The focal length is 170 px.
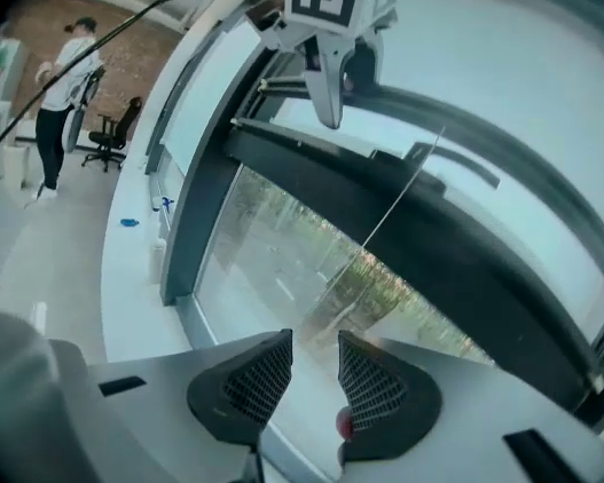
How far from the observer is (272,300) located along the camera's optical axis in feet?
1.417

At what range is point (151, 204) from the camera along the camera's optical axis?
708 mm

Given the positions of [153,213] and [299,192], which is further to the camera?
[153,213]

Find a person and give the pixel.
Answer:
[62, 89]

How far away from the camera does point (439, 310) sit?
14.9cm

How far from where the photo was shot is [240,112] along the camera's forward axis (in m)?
0.368

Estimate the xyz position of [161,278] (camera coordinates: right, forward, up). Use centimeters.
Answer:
(-54.2, 55.9, -13.8)

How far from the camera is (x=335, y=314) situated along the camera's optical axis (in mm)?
322

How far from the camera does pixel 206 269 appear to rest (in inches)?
23.75

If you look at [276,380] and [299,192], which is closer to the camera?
[276,380]

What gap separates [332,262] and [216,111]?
0.491 metres

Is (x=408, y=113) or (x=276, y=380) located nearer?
(x=276, y=380)

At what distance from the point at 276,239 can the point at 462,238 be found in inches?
14.04

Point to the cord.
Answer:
(400,198)

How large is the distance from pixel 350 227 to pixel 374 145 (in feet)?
0.516

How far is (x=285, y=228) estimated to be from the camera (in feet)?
1.305

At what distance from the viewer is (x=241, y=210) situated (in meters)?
0.496

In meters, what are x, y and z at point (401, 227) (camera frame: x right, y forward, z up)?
(0.112, 0.178, 0.017)

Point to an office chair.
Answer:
(115,135)

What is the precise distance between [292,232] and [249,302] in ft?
0.846
